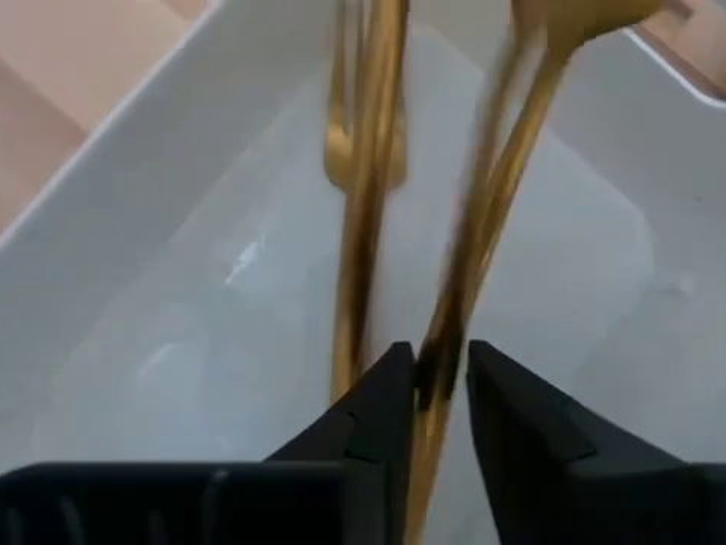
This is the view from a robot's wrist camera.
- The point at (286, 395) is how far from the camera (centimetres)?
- 15.0 centimetres
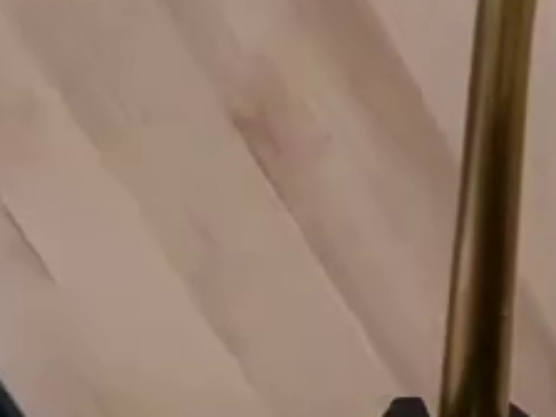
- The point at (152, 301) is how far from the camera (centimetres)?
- 25.7 centimetres
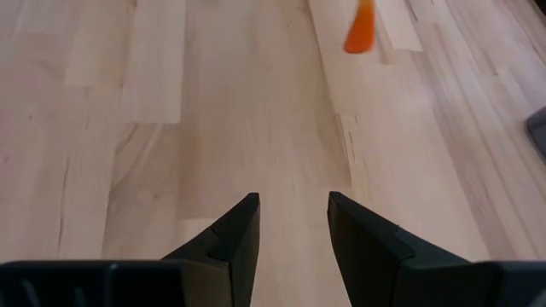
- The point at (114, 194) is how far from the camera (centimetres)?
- 19.2 centimetres
